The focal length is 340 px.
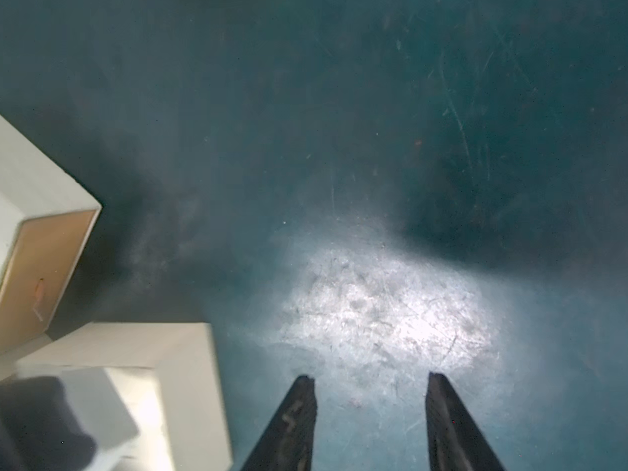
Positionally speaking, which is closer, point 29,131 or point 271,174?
point 271,174

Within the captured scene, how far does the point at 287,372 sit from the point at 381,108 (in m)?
0.129

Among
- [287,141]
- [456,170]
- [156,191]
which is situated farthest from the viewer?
[156,191]

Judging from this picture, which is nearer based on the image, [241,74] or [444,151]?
[444,151]

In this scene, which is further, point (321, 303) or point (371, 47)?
point (321, 303)

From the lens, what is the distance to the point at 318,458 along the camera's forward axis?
0.184 metres

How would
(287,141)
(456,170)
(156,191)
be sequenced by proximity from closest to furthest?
1. (456,170)
2. (287,141)
3. (156,191)

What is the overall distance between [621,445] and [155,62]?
0.261 meters

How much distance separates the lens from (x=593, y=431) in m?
0.134

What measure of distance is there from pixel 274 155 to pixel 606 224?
139 mm

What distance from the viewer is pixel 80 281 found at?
0.696 ft

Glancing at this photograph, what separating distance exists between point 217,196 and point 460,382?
0.458ft

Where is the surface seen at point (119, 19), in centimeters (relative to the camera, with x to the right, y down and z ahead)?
(-9.2, -9.7, 16.7)

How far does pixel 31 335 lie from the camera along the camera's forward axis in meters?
0.215

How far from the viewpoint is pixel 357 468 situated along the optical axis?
0.177 meters

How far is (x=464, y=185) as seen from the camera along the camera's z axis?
0.131m

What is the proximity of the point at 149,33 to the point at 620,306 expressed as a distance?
0.766ft

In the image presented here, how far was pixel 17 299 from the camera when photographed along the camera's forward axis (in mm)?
188

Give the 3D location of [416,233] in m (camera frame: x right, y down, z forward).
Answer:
(0.045, -0.001, 0.141)

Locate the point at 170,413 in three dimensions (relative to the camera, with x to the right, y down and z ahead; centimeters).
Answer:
(-6.1, 7.2, 16.3)

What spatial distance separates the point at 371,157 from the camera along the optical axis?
0.462ft

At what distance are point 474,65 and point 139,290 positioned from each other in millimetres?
196

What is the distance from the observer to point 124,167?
0.605 ft
